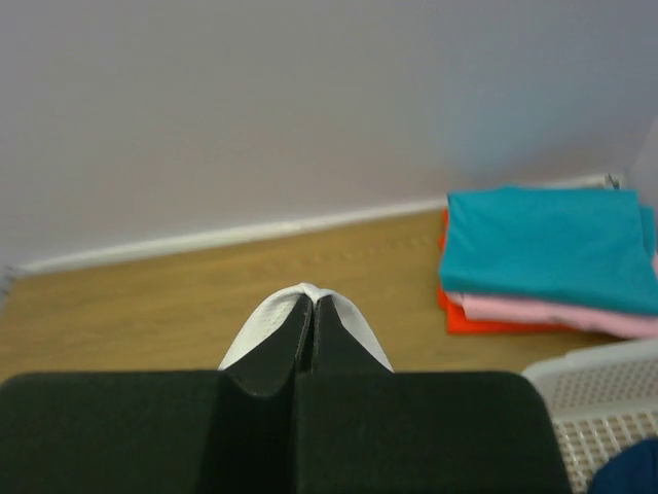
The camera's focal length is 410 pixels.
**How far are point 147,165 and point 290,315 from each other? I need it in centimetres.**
Around 57.0cm.

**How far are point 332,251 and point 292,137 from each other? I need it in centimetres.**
Around 19.1cm.

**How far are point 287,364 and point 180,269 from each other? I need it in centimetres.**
Around 66.6cm.

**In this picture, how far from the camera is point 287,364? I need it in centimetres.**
Around 8.3cm.

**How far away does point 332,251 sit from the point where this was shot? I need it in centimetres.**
Around 65.4cm.

